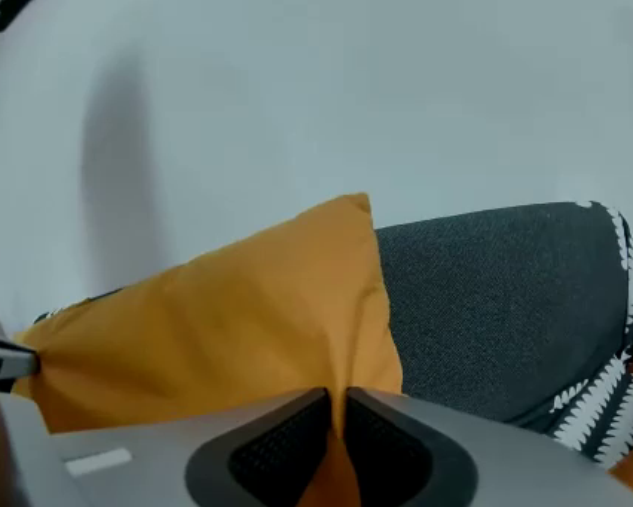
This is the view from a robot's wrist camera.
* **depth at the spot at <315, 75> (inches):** 11.0
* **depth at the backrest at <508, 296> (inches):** 8.5
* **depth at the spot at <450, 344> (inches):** 9.1
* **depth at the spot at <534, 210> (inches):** 9.3
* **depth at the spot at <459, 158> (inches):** 10.7
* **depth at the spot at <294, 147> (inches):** 12.0
